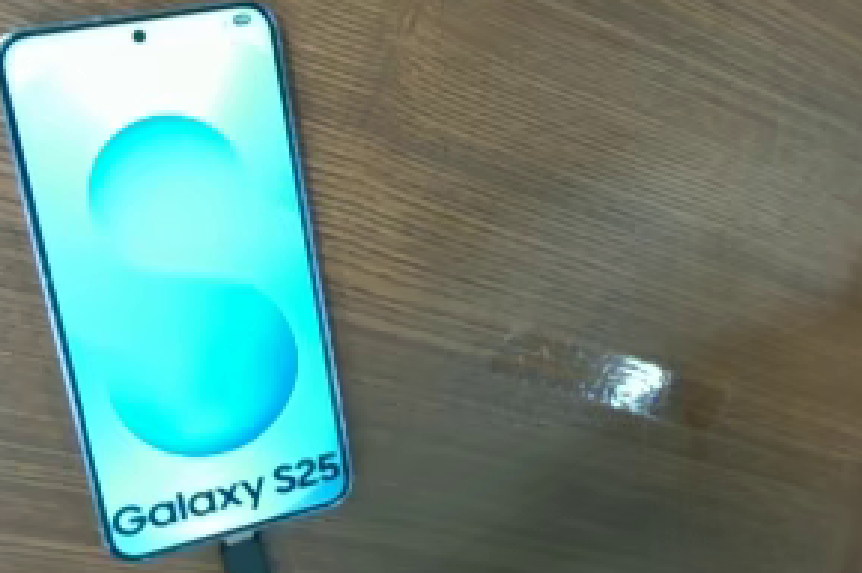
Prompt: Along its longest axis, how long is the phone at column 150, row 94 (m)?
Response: 0.145 metres

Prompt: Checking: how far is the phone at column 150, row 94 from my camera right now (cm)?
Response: 24.7 centimetres

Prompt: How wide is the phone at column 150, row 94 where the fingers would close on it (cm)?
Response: 7.0 centimetres

